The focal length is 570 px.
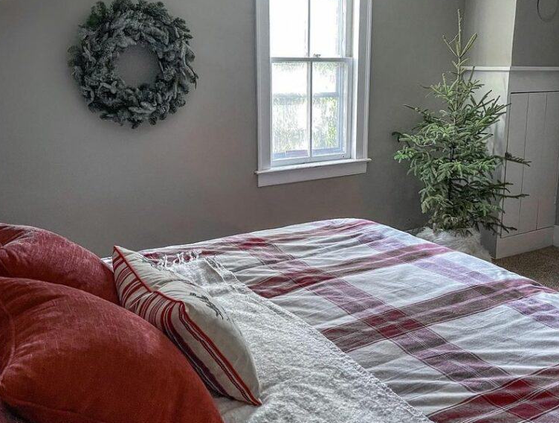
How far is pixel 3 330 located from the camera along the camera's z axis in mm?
1103

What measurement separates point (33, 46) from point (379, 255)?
6.52 ft

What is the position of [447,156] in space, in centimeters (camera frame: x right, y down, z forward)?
(113, -37, 377)

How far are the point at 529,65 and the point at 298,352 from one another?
3.36m

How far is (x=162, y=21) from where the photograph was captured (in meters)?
3.04

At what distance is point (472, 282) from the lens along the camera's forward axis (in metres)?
1.90

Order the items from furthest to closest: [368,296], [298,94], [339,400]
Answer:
[298,94], [368,296], [339,400]

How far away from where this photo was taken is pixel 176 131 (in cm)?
329

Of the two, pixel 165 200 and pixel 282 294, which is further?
pixel 165 200

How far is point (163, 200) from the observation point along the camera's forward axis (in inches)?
132

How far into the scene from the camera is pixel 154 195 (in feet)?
10.9

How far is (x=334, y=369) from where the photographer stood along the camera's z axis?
1381 mm

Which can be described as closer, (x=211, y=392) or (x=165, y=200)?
(x=211, y=392)

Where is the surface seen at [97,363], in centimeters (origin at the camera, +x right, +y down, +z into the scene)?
(-30, 25, 97)

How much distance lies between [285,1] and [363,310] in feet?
7.89

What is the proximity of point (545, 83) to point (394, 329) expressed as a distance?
3.30m

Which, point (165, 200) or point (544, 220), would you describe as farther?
point (544, 220)

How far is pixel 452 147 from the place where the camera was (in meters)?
3.76

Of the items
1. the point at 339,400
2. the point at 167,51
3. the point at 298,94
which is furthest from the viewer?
the point at 298,94

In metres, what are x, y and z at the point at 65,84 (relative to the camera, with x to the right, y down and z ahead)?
(-1.09, -0.65, 2.97)

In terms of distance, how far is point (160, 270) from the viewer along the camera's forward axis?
1.54 m

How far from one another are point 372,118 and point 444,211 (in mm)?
817

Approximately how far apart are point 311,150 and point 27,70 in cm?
177
